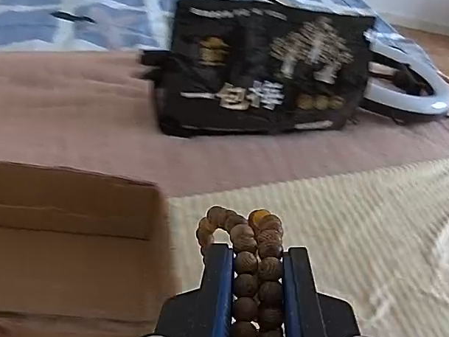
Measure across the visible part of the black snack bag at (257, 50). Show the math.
Physical size: about 14.2 cm
Opposite edges: (253, 132), (260, 1)
Size in the image = sqrt((260 - 253)^2 + (132 - 1)^2) = 131 px
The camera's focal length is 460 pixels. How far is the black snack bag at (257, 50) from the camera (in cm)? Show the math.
Depth = focal length * physical size / size in the image = 460 * 14.2 / 131 = 49.9 cm
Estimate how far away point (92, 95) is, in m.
0.494
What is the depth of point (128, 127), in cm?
46.6
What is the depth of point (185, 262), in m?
0.348
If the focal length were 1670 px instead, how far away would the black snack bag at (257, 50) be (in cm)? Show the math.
Depth = focal length * physical size / size in the image = 1670 * 14.2 / 131 = 181.0 cm
